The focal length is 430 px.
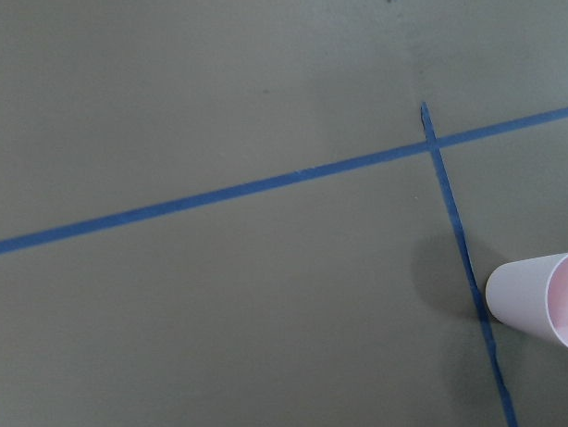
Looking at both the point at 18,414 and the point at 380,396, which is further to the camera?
the point at 380,396

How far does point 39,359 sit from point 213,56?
279mm

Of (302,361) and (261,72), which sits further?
(261,72)

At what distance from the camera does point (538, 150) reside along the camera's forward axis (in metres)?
0.432

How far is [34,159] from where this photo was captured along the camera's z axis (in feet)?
1.099

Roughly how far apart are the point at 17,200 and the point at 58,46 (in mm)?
129

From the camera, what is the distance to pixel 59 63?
348 mm

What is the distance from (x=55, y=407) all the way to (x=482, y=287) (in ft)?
1.218

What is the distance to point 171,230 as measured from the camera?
13.78 inches

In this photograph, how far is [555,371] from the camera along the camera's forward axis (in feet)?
1.330

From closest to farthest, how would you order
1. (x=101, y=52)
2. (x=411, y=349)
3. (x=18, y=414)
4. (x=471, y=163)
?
(x=18, y=414) < (x=101, y=52) < (x=411, y=349) < (x=471, y=163)

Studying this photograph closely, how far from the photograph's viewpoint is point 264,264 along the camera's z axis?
0.362 meters

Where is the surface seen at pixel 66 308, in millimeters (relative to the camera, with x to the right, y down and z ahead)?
(-165, 72, 327)

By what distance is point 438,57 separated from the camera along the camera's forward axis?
0.421m

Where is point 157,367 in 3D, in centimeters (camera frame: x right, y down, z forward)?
(-9.8, 12.0, 33.5)

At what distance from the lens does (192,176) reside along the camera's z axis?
0.359m

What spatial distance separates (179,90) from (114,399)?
0.252 m

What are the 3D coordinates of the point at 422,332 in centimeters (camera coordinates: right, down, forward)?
(12.3, 10.6, 38.3)

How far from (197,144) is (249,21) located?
12.4 cm

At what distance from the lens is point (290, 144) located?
38.0 cm

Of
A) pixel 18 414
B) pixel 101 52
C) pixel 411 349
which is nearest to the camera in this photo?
pixel 18 414

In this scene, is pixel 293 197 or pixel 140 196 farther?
pixel 293 197

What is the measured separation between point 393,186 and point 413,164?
0.030 meters
